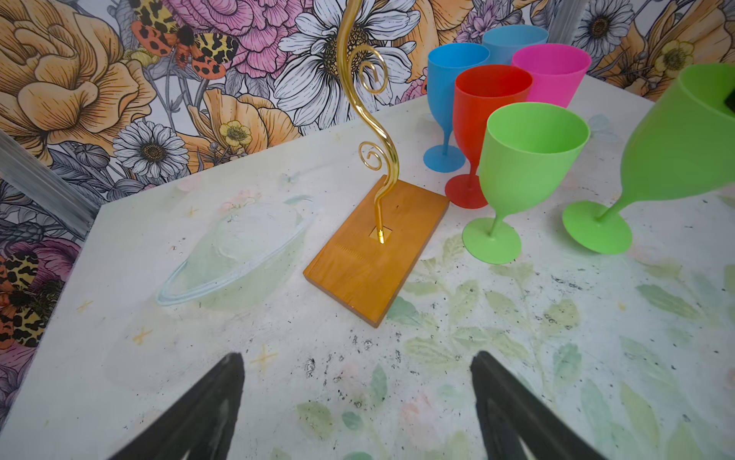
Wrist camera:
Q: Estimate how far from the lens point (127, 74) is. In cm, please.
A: 44.9 cm.
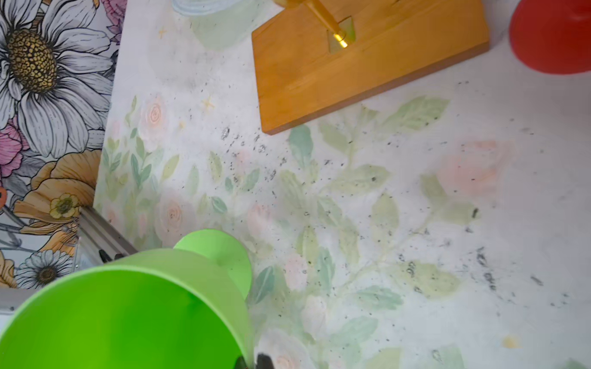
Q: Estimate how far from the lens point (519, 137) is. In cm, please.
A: 24.8 cm.
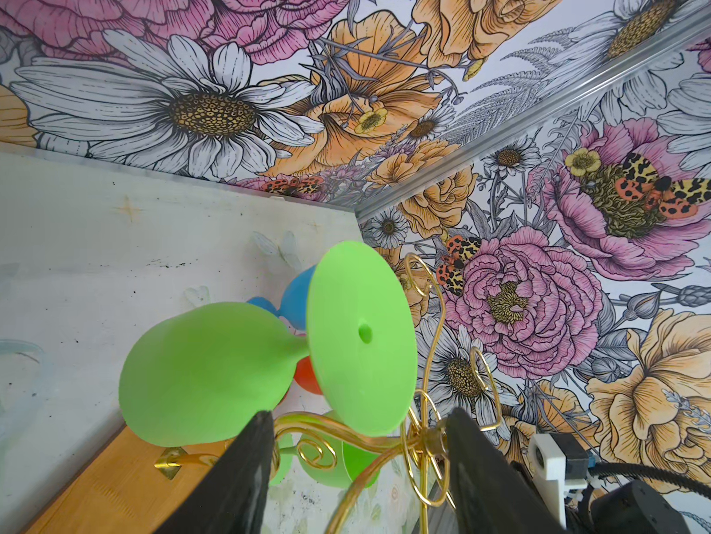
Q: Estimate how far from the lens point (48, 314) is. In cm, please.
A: 30.7 cm.
